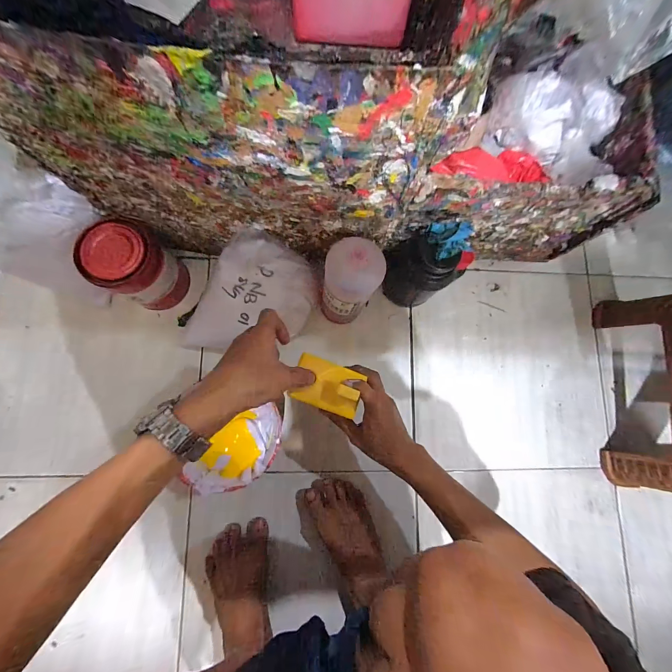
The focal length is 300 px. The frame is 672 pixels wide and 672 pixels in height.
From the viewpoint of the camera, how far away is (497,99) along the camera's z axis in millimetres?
410

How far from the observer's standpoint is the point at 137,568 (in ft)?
1.652

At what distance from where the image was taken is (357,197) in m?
0.364

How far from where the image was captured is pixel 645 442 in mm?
590

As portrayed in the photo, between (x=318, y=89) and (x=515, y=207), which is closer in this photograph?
(x=318, y=89)

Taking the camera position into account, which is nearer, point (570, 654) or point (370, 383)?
point (570, 654)

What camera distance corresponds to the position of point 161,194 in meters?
0.381

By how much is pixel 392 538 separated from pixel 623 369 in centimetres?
57.8

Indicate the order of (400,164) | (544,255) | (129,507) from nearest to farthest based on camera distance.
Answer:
(129,507) → (400,164) → (544,255)

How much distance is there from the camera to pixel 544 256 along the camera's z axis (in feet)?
1.844

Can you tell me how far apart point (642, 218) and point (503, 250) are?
0.347 metres

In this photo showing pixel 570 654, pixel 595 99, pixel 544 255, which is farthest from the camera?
pixel 544 255

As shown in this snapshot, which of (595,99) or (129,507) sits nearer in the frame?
(129,507)

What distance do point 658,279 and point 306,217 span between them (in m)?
0.792

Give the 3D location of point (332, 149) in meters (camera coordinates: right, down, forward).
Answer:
(-0.003, -0.177, 0.285)

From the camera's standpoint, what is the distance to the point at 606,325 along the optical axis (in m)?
0.614

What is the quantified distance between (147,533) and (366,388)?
0.467 m

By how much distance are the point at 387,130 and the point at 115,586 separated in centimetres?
75.7

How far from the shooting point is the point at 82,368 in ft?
1.788

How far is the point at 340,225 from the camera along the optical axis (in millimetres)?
435

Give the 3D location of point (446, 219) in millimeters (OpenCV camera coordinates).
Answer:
(172, -181, 468)

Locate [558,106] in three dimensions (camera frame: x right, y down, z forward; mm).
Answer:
(299, -308, 404)

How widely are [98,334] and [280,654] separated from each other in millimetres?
573
